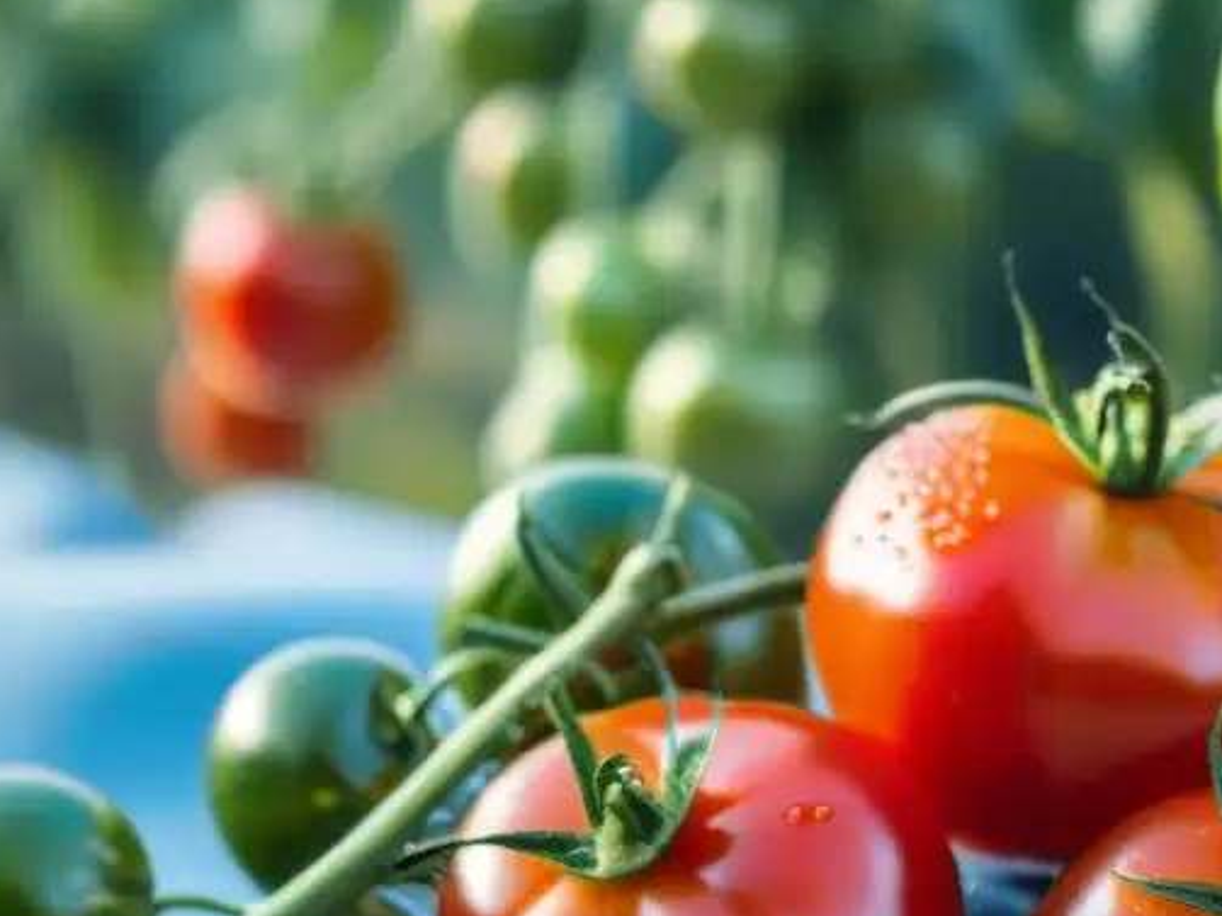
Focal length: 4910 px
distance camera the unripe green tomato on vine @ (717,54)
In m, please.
1.080 m

